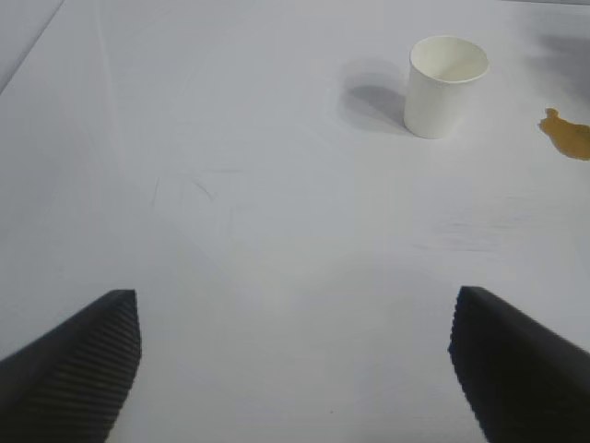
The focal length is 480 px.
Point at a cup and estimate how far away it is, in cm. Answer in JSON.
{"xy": [447, 64], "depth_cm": 49.9}
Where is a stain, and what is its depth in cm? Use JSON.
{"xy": [570, 137], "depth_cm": 51.4}
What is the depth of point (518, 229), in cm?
43.8
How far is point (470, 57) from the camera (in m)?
0.477
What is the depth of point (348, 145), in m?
0.500
